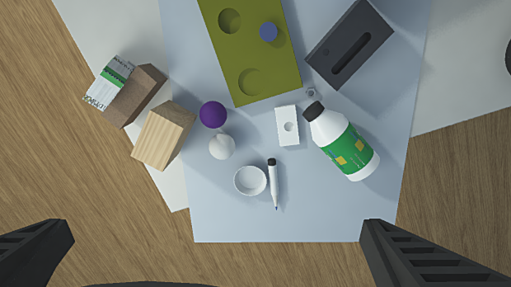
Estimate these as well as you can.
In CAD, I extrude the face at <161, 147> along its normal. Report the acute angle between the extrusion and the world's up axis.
0°
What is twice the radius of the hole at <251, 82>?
1.5 in
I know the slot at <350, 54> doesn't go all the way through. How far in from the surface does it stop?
0.8 in
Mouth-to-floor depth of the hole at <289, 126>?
0.2 in
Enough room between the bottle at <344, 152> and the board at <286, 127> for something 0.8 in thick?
no
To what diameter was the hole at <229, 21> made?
1.2 in
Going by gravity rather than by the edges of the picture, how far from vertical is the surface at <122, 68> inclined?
0°
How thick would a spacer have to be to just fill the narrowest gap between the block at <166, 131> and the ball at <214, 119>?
0.4 in
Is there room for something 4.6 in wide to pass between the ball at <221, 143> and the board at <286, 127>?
no
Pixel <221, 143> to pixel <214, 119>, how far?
1.5 in
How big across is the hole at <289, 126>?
0.6 in
